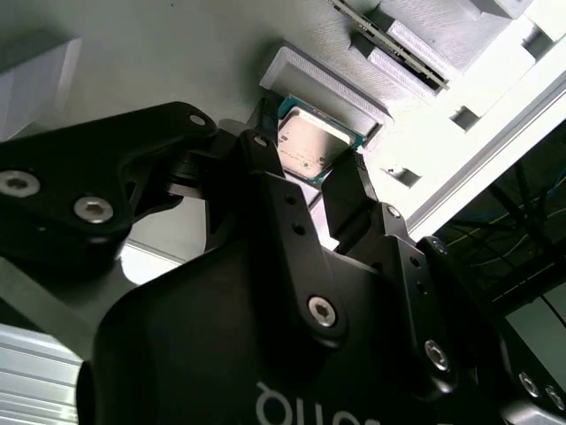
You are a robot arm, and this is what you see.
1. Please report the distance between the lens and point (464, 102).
Approximately 16.6 cm
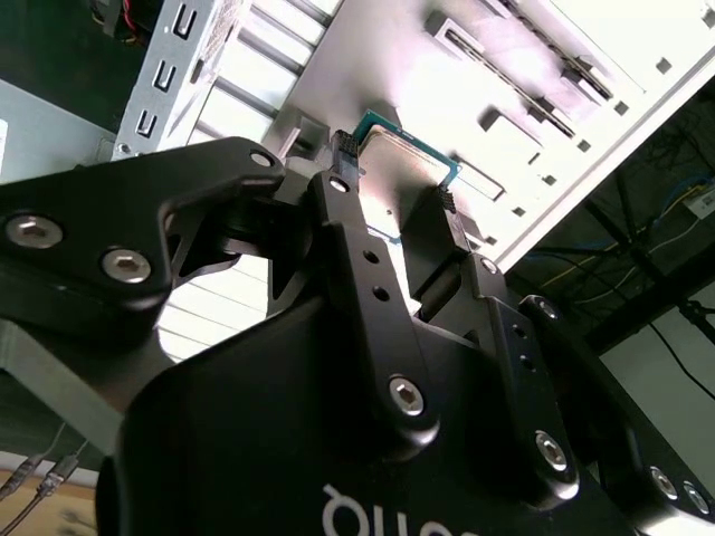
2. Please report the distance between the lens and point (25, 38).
Approximately 28.4 cm
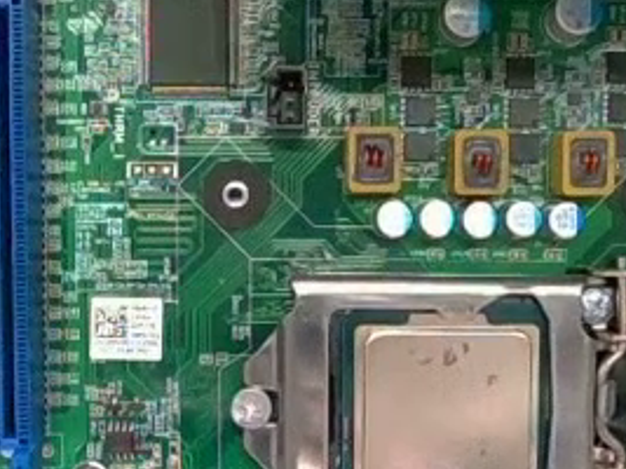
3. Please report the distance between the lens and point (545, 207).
Approximately 16.3 cm
